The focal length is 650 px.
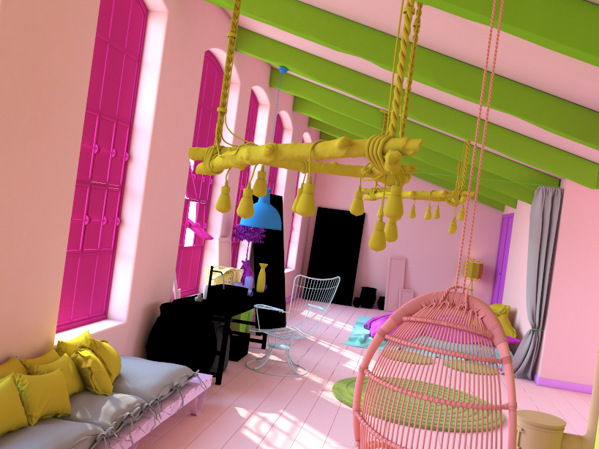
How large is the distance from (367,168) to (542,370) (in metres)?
6.51

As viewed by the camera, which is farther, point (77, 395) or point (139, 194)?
point (139, 194)

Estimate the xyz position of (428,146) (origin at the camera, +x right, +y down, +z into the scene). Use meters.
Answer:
(1.93, -1.16, 9.61)

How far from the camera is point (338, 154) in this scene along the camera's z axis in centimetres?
325

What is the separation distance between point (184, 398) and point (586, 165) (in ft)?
16.7

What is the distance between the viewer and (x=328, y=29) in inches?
228

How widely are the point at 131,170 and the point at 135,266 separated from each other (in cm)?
90

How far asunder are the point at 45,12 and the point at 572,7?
318 centimetres

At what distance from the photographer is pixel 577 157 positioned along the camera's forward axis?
289 inches

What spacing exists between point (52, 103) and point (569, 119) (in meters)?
4.07

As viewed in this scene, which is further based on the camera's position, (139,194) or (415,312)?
(139,194)

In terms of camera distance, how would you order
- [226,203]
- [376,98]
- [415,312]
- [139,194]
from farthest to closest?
1. [376,98]
2. [139,194]
3. [226,203]
4. [415,312]

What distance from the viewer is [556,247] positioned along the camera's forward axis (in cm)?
898

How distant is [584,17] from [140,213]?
4074 millimetres

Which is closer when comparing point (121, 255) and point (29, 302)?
point (29, 302)

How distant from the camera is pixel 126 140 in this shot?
236 inches

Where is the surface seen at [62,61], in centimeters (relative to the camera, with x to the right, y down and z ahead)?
(-160, -110, 443)

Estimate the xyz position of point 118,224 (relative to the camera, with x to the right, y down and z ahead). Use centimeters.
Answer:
(-166, 0, 603)

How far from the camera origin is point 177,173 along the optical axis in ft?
22.2

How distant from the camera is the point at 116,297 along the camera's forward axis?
239 inches

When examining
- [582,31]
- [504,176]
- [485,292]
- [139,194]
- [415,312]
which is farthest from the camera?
[485,292]

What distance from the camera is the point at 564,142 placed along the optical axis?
697cm

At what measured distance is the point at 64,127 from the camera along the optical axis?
4.56m
